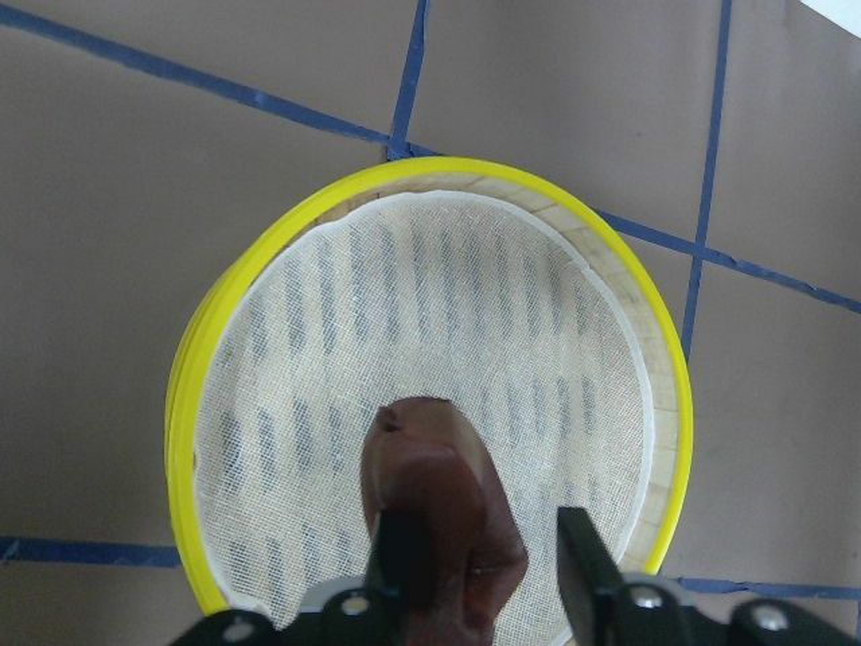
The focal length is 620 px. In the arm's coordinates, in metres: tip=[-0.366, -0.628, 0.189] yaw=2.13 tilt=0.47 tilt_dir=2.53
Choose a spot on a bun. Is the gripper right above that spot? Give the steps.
Bun: at (439, 491)
Going straight down, the gripper lands at: (482, 549)
Gap right in the picture ≈ -0.015 m
Gap up in the picture ≈ 0.017 m
Picture right, in the arm's axes = (cos(yaw), sin(yaw)) = (cos(2.13), sin(2.13)) = (-0.531, 0.848)
Picture up, in the arm's axes = (-sin(yaw), cos(yaw)) = (-0.848, -0.531)
Move = gap right × picture right + gap up × picture up = -0.015 × (-0.531, 0.848) + 0.017 × (-0.848, -0.531) = (-0.006, -0.022) m
Target = tip + move = (-0.366, -0.628) + (-0.006, -0.022) = (-0.372, -0.650) m
Distance to move = √((-0.006)² + (-0.022)²) = 0.023 m
Lined up (within 0.02 m)? 0.023 ≥ 0.02, so no
